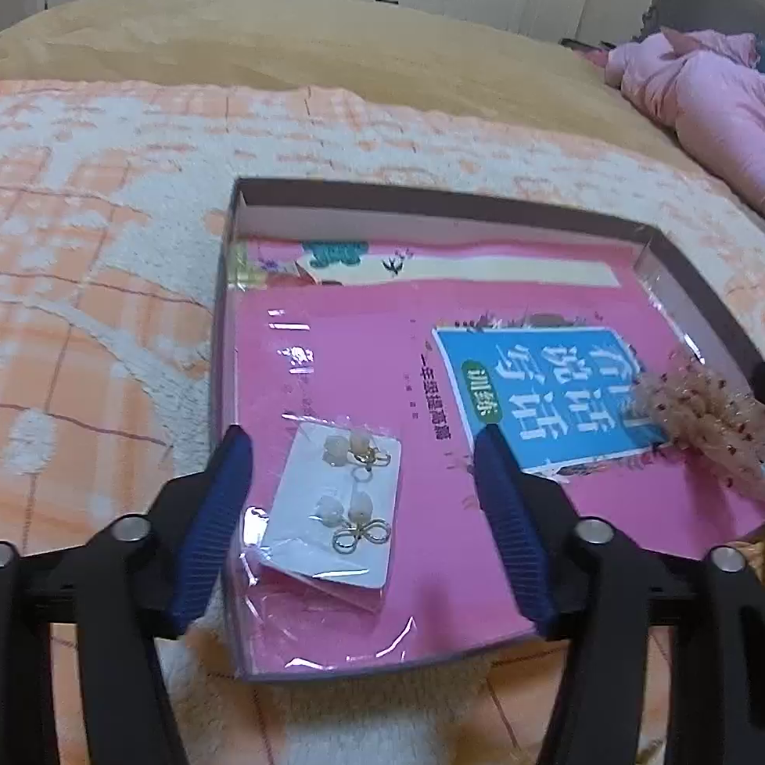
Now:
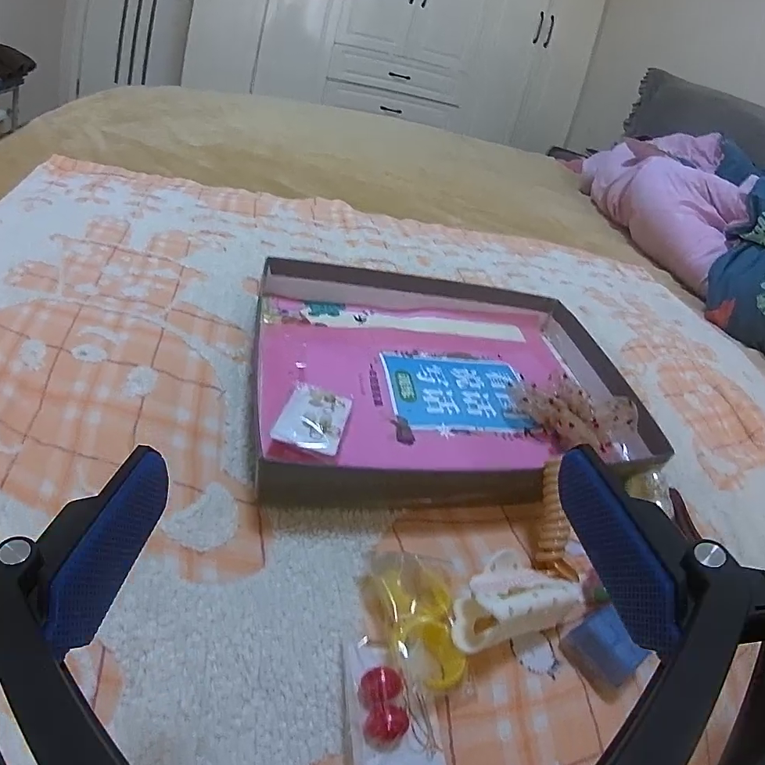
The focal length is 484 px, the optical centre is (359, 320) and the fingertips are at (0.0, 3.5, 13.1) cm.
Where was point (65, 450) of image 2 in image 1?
out of view
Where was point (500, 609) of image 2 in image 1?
out of view
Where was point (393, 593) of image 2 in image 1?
out of view
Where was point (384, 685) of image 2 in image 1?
out of view
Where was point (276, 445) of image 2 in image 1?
[271, 580]
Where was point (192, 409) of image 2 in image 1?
[115, 494]
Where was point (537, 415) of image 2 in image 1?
[672, 425]
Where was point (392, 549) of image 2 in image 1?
[490, 728]
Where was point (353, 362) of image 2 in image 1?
[392, 352]
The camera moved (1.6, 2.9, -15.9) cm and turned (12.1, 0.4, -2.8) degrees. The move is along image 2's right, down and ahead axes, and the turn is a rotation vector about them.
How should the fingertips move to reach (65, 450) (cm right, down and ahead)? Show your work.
Same point in image 1: out of view, so can't triangulate
Estimated depth: about 23.2 cm
Right of the camera: about -16.9 cm
Down from the camera: about 7.5 cm
Offset = (right, down, depth) - fingertips = (-16.9, 7.5, 23.2) - (0.0, 3.5, 13.1) = (-16.9, 4.0, 10.1) cm
Would the fingertips close on that exact spot? no
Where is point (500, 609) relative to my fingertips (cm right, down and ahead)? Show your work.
Same point in image 1: out of view, so can't triangulate
Estimated depth: about 17.6 cm
Right of the camera: about 6.1 cm
Down from the camera: about 12.6 cm
Offset = (right, down, depth) - fingertips = (6.1, 12.6, 17.6) - (0.0, 3.5, 13.1) = (6.1, 9.1, 4.5) cm
Would the fingertips close on that exact spot? no
